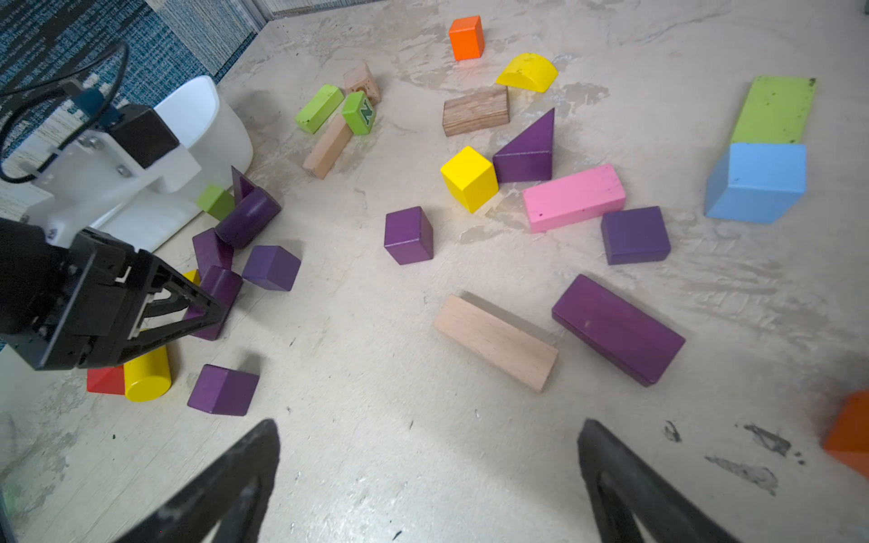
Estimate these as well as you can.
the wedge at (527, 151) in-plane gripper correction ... Right by 0.068 m, up by 0.061 m
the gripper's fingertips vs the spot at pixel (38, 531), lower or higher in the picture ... Higher
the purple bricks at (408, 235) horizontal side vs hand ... Left
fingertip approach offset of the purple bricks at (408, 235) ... 0.147 m
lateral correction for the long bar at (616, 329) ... Right by 0.102 m
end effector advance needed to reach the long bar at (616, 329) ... 0.075 m
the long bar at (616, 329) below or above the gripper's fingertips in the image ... Above
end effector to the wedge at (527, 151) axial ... 0.170 m
